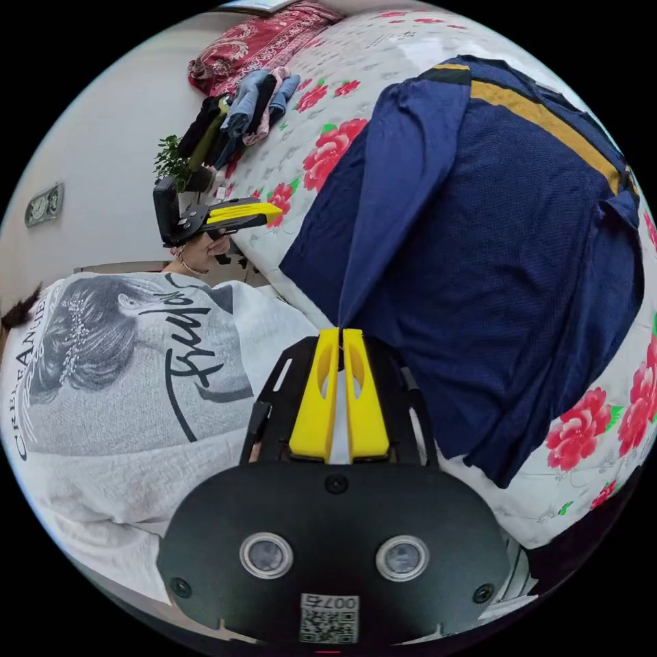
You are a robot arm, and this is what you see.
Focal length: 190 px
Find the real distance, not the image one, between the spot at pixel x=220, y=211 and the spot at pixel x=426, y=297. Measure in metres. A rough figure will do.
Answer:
0.32 metres.
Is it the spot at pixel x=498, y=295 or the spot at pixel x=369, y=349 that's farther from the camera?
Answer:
The spot at pixel x=498, y=295.
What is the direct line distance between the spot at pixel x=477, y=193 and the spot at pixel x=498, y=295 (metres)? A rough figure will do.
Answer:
0.13 metres.
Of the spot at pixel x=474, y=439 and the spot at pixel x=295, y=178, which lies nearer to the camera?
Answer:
The spot at pixel x=474, y=439.
